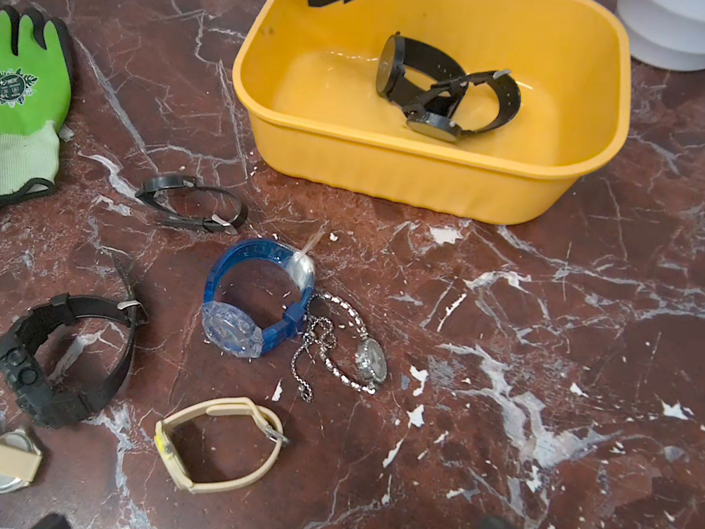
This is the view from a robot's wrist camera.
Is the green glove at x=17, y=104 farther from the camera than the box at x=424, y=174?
yes
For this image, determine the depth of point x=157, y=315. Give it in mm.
I'd say 260 mm.
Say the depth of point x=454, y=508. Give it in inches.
The camera is 8.9 in from point x=454, y=508.
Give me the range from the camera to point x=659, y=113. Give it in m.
I'd say 0.387 m.
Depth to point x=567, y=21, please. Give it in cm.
Point x=567, y=21 sits about 34.4 cm away.
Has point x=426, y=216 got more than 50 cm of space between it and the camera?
no
